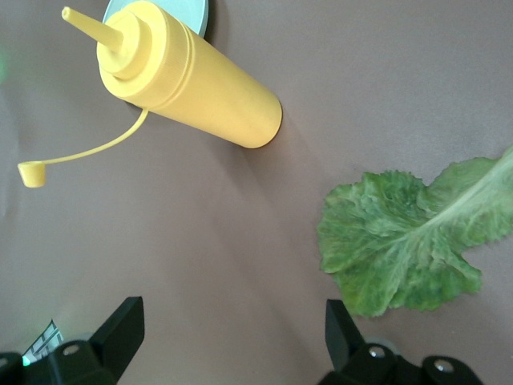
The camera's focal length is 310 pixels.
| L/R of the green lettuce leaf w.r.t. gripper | right |
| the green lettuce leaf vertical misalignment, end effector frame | up: 18 mm |
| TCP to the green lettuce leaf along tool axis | 83 mm |
